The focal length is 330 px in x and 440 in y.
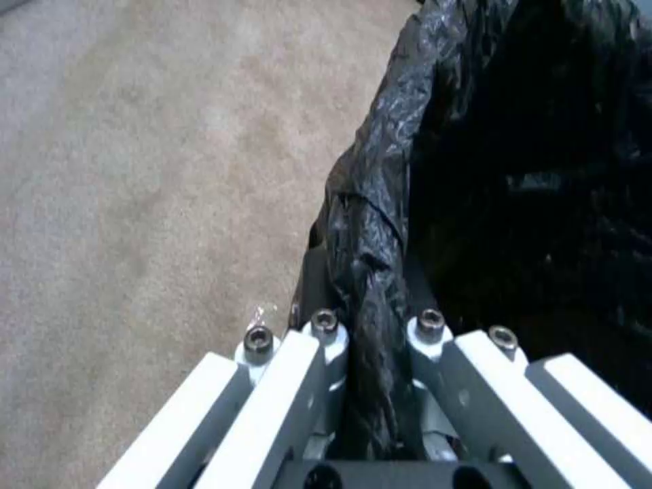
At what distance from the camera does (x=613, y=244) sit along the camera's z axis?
0.194 meters

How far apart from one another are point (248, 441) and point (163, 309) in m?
0.407

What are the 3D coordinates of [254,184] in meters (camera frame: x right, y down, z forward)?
(-0.125, -0.076, 0.571)

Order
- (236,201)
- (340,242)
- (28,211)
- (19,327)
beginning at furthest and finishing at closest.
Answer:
(236,201) → (28,211) → (19,327) → (340,242)

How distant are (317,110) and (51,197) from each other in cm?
49.4

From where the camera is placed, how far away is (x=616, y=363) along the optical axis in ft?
0.657

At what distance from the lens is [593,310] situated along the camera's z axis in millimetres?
208

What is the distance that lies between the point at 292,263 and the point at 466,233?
352mm

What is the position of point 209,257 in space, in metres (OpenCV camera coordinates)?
(-0.169, 0.015, 0.476)

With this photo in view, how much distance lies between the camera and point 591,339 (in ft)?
0.683

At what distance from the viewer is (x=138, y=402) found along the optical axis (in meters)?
0.365

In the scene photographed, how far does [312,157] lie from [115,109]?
0.338 m

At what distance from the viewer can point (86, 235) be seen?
16.54 inches

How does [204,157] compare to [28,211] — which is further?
[204,157]

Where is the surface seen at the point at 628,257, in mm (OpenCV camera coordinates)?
(173, 6, 191)

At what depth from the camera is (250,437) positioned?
2.45 inches

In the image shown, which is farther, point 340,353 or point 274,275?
point 274,275

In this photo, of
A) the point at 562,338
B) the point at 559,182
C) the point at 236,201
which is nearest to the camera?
the point at 559,182

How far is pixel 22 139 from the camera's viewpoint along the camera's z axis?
0.440 meters

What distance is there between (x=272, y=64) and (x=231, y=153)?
0.257 m

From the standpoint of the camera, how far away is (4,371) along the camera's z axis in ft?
1.085

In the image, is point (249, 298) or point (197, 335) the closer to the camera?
point (197, 335)

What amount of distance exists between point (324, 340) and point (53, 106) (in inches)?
22.94
